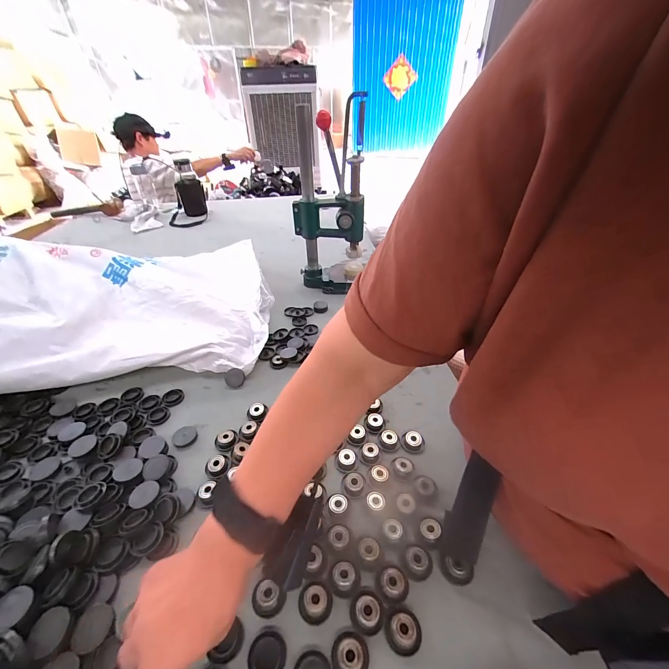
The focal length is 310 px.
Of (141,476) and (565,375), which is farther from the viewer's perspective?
(141,476)

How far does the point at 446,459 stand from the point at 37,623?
43.7 centimetres

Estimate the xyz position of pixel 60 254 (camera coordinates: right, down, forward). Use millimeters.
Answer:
(-658, -192, 738)

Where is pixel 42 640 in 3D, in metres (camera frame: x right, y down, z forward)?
(-0.248, 0.260, 0.262)

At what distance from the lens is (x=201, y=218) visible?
127.7cm

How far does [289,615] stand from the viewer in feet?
0.950

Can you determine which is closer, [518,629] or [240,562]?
[240,562]

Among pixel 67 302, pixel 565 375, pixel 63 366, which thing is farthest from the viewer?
pixel 67 302

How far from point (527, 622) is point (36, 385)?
0.711 meters

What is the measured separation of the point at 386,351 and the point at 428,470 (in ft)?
0.831

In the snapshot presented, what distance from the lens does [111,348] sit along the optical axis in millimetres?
519

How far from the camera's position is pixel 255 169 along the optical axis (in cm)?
192.8

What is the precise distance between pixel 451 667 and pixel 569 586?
12.3cm

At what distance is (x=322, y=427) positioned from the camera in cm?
26.2

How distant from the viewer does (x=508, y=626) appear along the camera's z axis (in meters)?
0.280

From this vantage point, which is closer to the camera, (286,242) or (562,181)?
(562,181)

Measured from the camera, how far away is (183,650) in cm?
21.7

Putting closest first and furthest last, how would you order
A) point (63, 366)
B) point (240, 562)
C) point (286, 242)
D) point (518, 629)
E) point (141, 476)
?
point (240, 562) → point (518, 629) → point (141, 476) → point (63, 366) → point (286, 242)

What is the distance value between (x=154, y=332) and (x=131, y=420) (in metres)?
0.222

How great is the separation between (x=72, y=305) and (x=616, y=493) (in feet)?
2.642

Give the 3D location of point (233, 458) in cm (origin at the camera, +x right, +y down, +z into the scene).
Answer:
(-13.6, 16.6, 41.3)

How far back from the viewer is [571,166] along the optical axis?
11.3cm

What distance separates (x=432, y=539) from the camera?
329 mm
